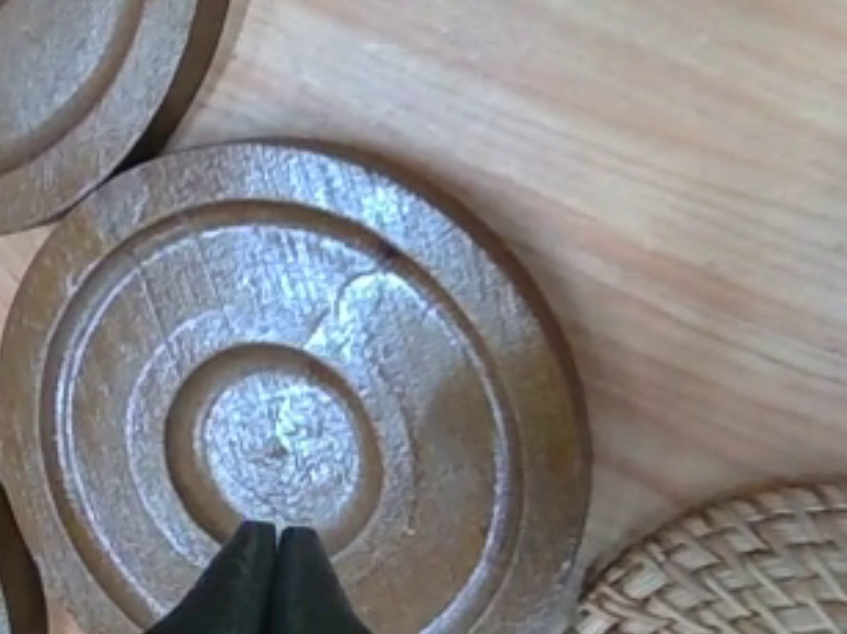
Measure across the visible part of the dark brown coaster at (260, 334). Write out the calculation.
Physical size: about 10.9 cm
Opposite edges: (2, 364), (590, 461)
Apparent size = sqrt((590 - 2)^2 + (461 - 364)^2) = 596 px
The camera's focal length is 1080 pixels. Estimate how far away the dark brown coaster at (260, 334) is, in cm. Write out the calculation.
Distance = focal length * physical size / apparent size = 1080 * 10.9 / 596 = 19.8 cm
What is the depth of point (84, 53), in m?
0.18
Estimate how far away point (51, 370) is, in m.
0.20
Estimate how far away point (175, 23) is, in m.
0.17
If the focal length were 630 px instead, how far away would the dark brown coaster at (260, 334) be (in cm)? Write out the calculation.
Distance = focal length * physical size / apparent size = 630 * 10.9 / 596 = 11.5 cm
